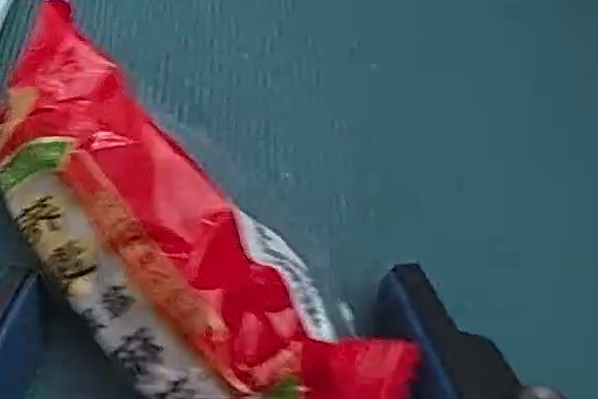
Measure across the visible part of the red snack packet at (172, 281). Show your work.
Real size ≈ 3.4 cm
Opposite edges: (104, 350), (242, 212)
Size in pixels = √((242 − 104)² + (350 − 212)²) = 195 px
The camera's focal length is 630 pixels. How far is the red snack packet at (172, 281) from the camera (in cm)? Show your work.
Distance = focal length × real size / size in pixels = 630 × 3.4 / 195 = 11.0 cm
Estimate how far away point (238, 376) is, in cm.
9.5
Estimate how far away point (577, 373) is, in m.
0.111
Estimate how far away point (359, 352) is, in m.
0.091
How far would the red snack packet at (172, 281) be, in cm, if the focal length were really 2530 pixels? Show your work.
Distance = focal length × real size / size in pixels = 2530 × 3.4 / 195 = 44.1 cm
